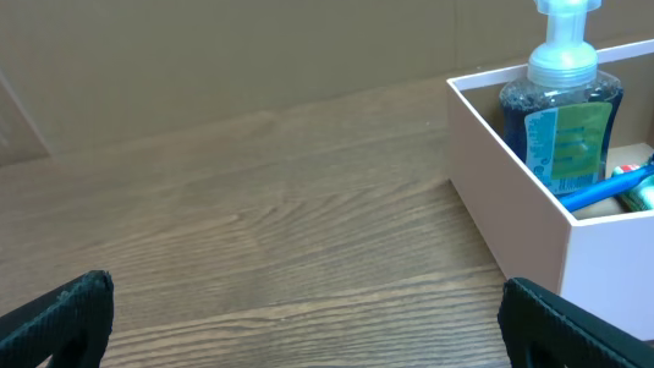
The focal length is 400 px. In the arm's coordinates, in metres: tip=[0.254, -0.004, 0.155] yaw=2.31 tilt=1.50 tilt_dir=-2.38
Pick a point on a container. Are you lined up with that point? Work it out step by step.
Container: at (517, 195)
Going straight down, the gripper lands: below the image
Offset right in the image: about 0.108 m
Offset up in the image: about 0.123 m
Image right, in the arm's axes = (cos(yaw), sin(yaw)) = (cos(2.31), sin(2.31)) = (-0.674, 0.739)
Image up, in the arm's axes = (-sin(yaw), cos(yaw)) = (-0.739, -0.674)
Move = offset right * image right + offset up * image up = 0.108 * (-0.674, 0.739) + 0.123 * (-0.739, -0.674) = (-0.164, -0.003) m
Target = tip + move = (0.254, -0.004) + (-0.164, -0.003) = (0.090, -0.007) m
Length of the move = sqrt((-0.164)^2 + (-0.003)^2) = 0.164 m
Lined up (within 0.02 m)? 0.164 >= 0.02, so no
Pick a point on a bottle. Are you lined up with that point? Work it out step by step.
Bottle: at (562, 102)
Going straight down, the gripper lands: below the image
Offset right in the image: about 0.168 m
Offset up in the image: about 0.192 m
Image right, in the arm's axes = (cos(yaw), sin(yaw)) = (cos(2.31), sin(2.31)) = (-0.674, 0.739)
Image up, in the arm's axes = (-sin(yaw), cos(yaw)) = (-0.739, -0.674)
Move = offset right * image right + offset up * image up = 0.168 * (-0.674, 0.739) + 0.192 * (-0.739, -0.674) = (-0.255, -0.005) m
Target = tip + move = (0.254, -0.004) + (-0.255, -0.005) = (-0.001, -0.009) m
Length of the move = sqrt((-0.255)^2 + (-0.005)^2) = 0.255 m
Lined up (within 0.02 m)? 0.255 >= 0.02, so no
